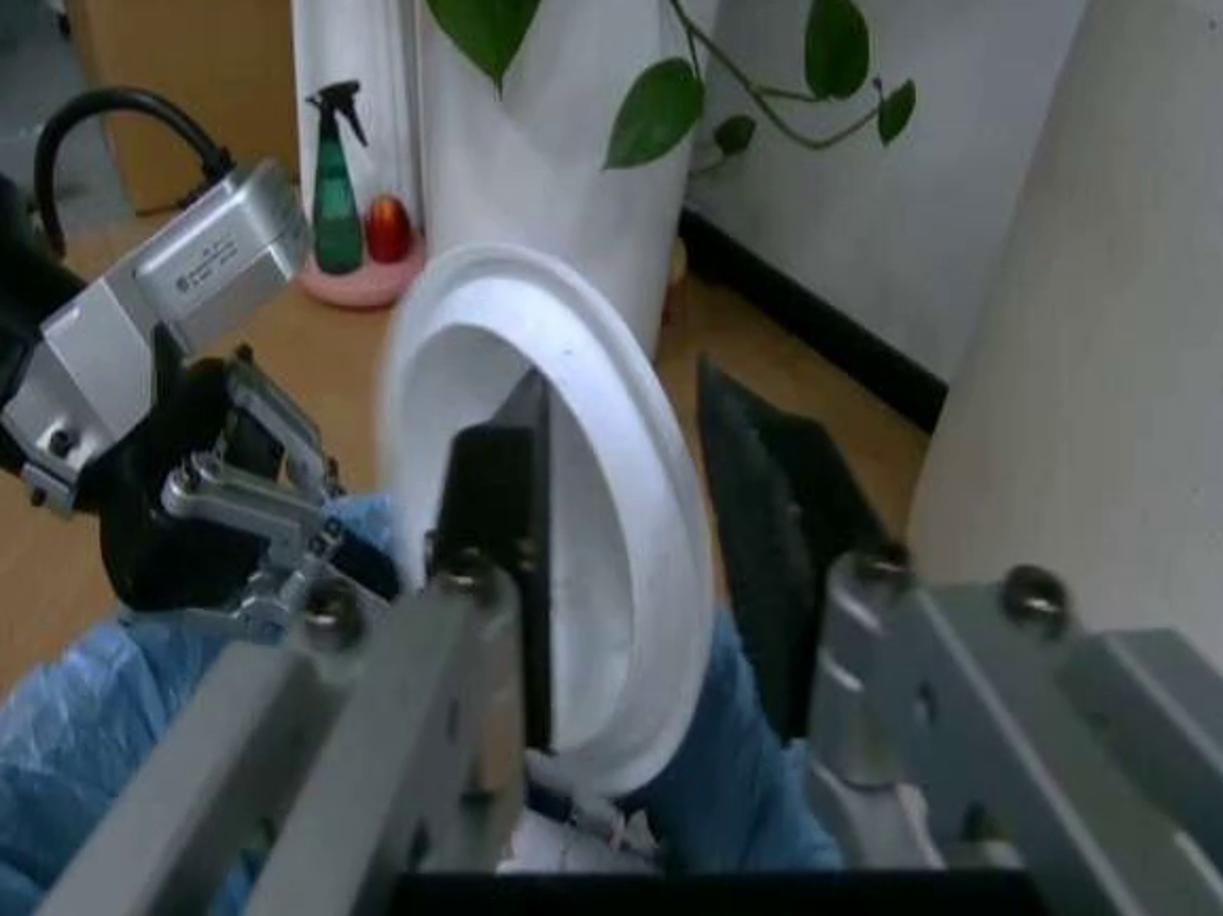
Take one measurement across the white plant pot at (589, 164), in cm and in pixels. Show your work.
Real span ≈ 33.3 cm
Edge pixels: (424, 164), (687, 164)
Span in the image = 687 - 424 = 263 px
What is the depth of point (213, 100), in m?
1.165
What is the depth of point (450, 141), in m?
0.829
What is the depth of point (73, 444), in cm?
20.1
